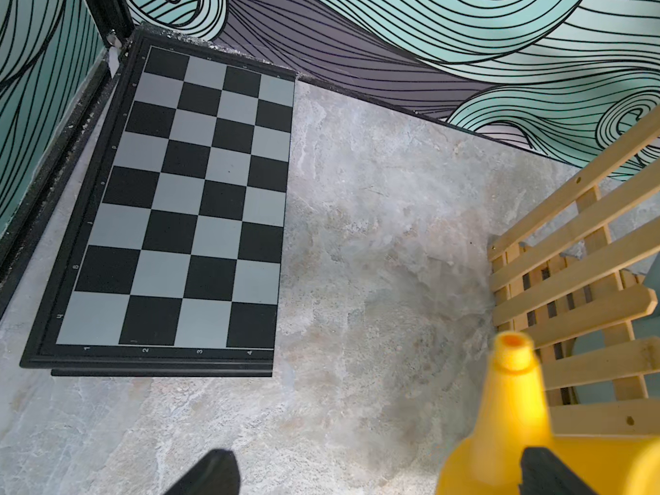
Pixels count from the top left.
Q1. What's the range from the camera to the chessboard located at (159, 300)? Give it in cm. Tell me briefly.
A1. In this image, the depth of the chessboard located at (159, 300) is roughly 25.1 centimetres.

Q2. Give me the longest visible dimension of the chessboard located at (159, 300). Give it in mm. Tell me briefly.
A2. The physical length of the chessboard located at (159, 300) comes to roughly 314 millimetres.

